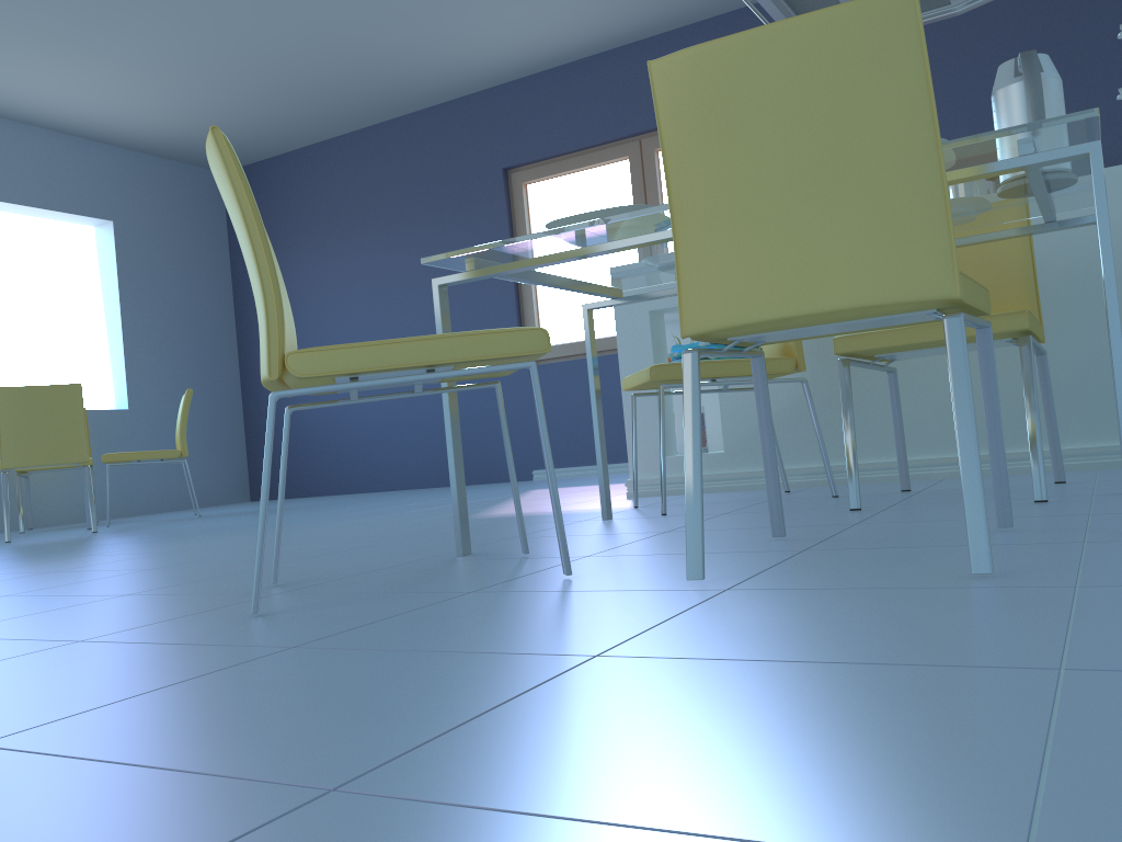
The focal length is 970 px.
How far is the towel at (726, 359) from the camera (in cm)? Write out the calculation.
Opposite edges: (699, 360), (750, 360)
Real span ~ 13.8 cm
Span in pixels = 750 - 699 = 51 px
Distance = focal length * real span / span in pixels = 970 * 13.8 / 51 = 262.5 cm
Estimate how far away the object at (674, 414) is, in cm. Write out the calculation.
Opposite edges: (674, 362), (673, 456)
Real span ~ 34.0 cm
Span in pixels = sqrt((674 - 673)**2 + (456 - 362)**2) = 94 px
Distance = focal length * real span / span in pixels = 970 * 34.0 / 94 = 350.9 cm
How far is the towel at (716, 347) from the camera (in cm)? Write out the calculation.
Opposite edges: (671, 348), (761, 348)
Real span ~ 24.7 cm
Span in pixels = 761 - 671 = 90 px
Distance = focal length * real span / span in pixels = 970 * 24.7 / 90 = 266.2 cm
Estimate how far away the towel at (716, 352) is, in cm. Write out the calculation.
Opposite edges: (670, 350), (762, 349)
Real span ~ 24.9 cm
Span in pixels = sqrt((762 - 670)**2 + (350 - 349)**2) = 92 px
Distance = focal length * real span / span in pixels = 970 * 24.9 / 92 = 262.5 cm
